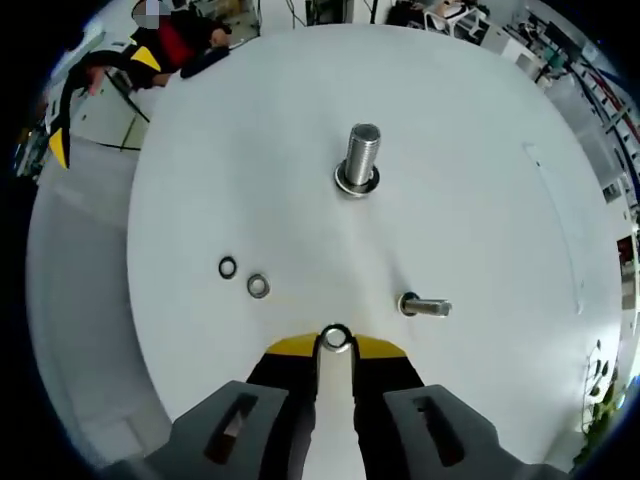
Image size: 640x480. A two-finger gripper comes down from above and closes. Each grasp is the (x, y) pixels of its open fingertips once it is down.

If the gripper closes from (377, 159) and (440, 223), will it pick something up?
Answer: No

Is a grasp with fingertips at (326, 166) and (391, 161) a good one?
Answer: Yes

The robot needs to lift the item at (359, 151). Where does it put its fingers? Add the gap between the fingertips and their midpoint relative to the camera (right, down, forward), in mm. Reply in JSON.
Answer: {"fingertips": [[330, 159], [388, 167]], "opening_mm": 41, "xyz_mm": [23, -57, 138]}

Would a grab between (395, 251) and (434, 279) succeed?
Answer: No

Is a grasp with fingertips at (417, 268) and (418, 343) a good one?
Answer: Yes

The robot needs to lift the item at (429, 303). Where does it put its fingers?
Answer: [[416, 325], [427, 287]]

